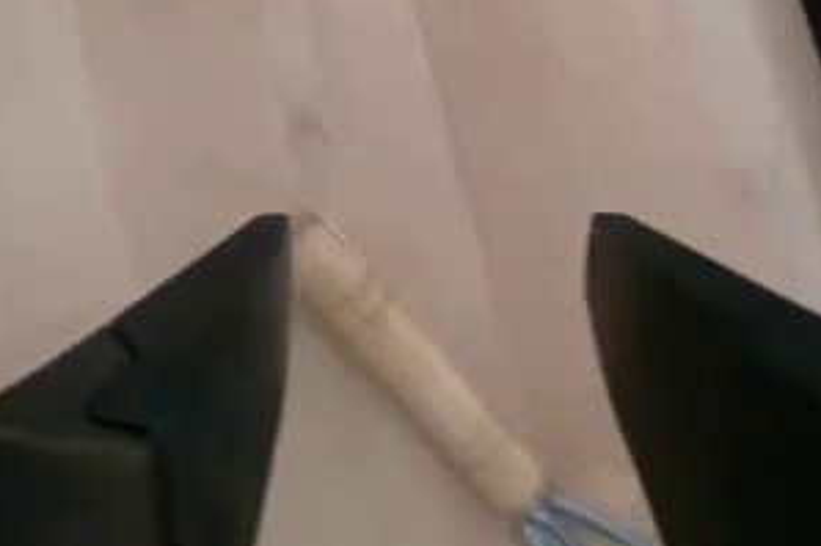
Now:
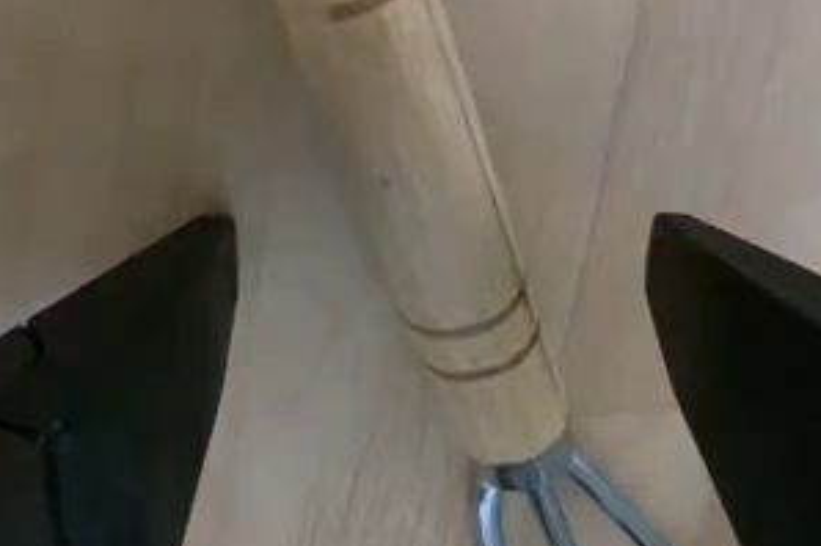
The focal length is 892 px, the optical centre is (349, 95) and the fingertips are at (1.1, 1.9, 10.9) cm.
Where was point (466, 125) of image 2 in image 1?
[437, 354]
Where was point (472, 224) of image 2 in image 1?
[460, 389]
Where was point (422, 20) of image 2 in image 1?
[406, 320]
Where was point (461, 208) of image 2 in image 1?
[446, 389]
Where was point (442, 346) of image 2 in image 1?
[458, 451]
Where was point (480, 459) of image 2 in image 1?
[503, 506]
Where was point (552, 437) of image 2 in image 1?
[536, 481]
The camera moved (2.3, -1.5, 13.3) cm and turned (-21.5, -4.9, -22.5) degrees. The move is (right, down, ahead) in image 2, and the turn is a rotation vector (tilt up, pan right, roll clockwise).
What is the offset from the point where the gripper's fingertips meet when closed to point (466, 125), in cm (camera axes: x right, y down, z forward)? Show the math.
In image 1: (437, 354)
Lens distortion: small
With the camera's turn undone = (437, 354) rotated by (21.5, 4.9, 22.5) degrees = (470, 49)
Parallax in y = 49 - 125 = -76 px
Pixels from centre = 49 - 95 = -46 px
Depth = (focal length * move down - pixels from centre * move ahead) / parallax = (892 * (-1.5) - (-46) * 13.3) / (-76) = (-1338 - (-611.8)) / (-76) = -726.2 / (-76) = 9.6 cm
Right of the camera = (x - centre x) * depth / focal length = (466 - 349) * 9.6 / 892 = 1.3 cm
Down from the camera = (y - centre y) * depth / focal length = (125 - 95) * 9.6 / 892 = 0.3 cm
From the fingertips = (right, down, depth) - fingertips = (1.3, 0.3, 9.6) - (1.1, 1.9, 10.9) = (0.2, -1.6, -1.3) cm
Is that point where the fingertips would close? no
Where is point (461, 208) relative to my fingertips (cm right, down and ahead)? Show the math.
In image 1: (446, 389)
Lens distortion: small
With the camera's turn undone = (446, 389) rotated by (21.5, 4.9, 22.5) degrees = (464, 82)
Parallax in y = 82 - 208 = -126 px
Pixels from centre = 82 - 95 = -13 px
Depth = (focal length * move down - pixels from centre * move ahead) / parallax = (892 * (-1.5) - (-13) * 13.3) / (-126) = (-1338 - (-172.9)) / (-126) = -1165.1 / (-126) = 9.2 cm
Right of the camera = (x - centre x) * depth / focal length = (461 - 349) * 9.2 / 892 = 1.2 cm
Down from the camera = (y - centre y) * depth / focal length = (208 - 95) * 9.2 / 892 = 1.2 cm
From the fingertips = (right, down, depth) - fingertips = (1.2, 1.2, 9.2) - (1.1, 1.9, 10.9) = (0.1, -0.7, -1.7) cm
Is that point where the fingertips would close? maybe
